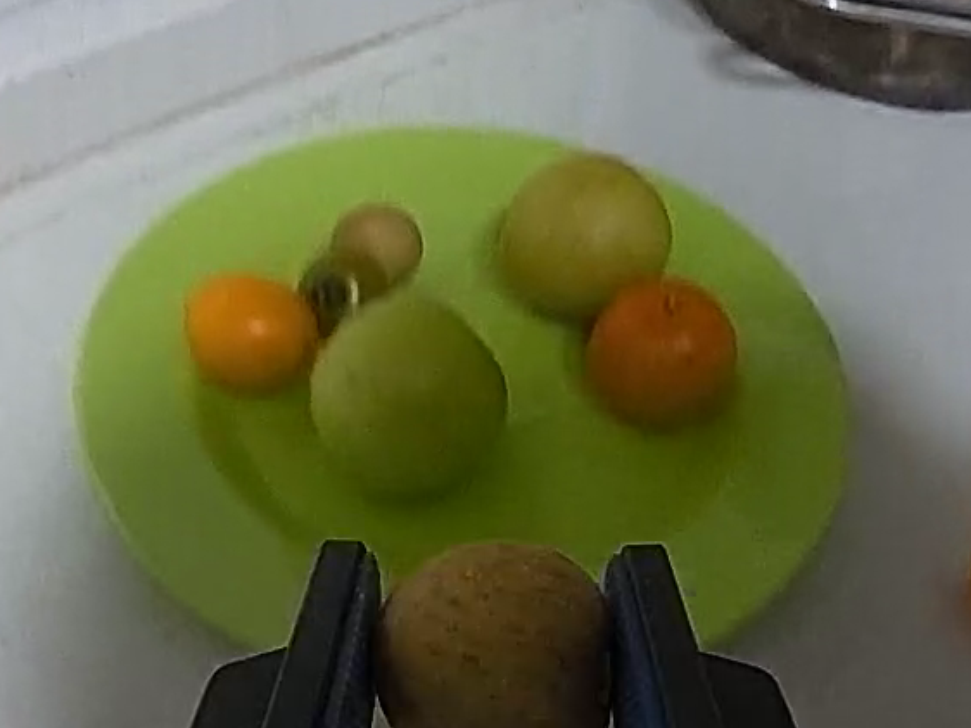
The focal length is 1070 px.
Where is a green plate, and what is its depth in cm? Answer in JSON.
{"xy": [220, 491], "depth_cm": 26.5}
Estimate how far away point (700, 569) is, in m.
0.26
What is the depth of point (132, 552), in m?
0.24
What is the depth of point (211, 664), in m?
0.24
